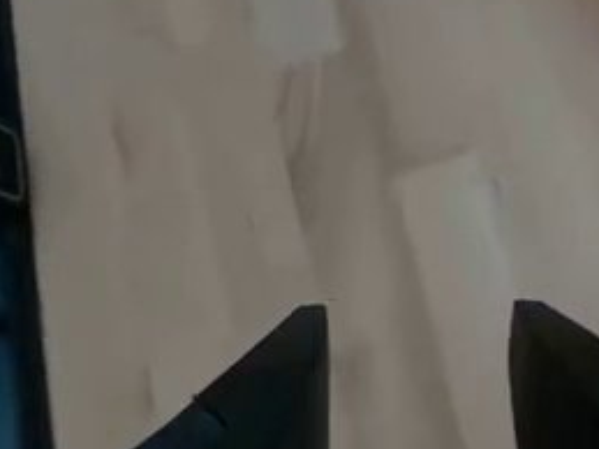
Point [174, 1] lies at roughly 43.9 cm from the camera.
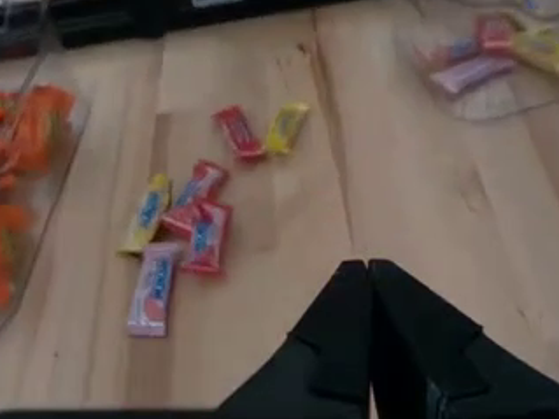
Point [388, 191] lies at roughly 37.9 cm from the camera.
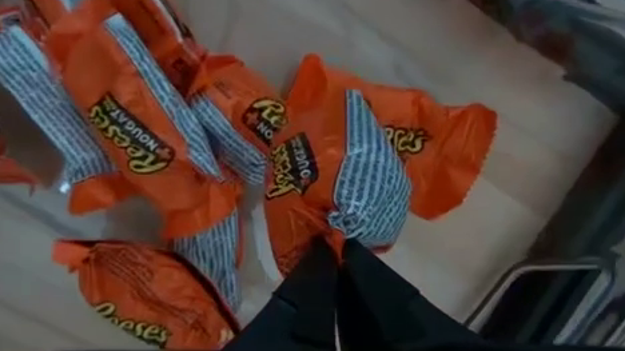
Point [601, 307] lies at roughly 21.3 cm from the camera.
